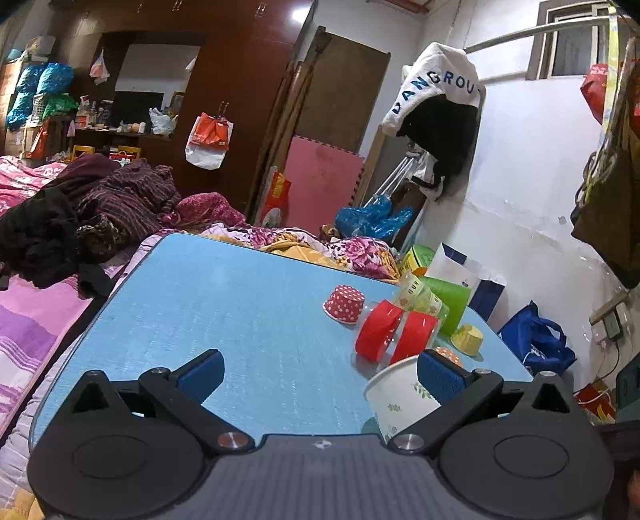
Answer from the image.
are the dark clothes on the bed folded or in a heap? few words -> in a loose heap
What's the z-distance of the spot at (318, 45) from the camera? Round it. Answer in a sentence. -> That's 2.18m.
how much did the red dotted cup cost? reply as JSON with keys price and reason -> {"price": null, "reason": "can't tell the price from a photo"}
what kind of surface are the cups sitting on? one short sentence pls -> They're on a light blue tabletop.
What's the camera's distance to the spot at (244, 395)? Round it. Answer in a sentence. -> It's about 0.20m away.
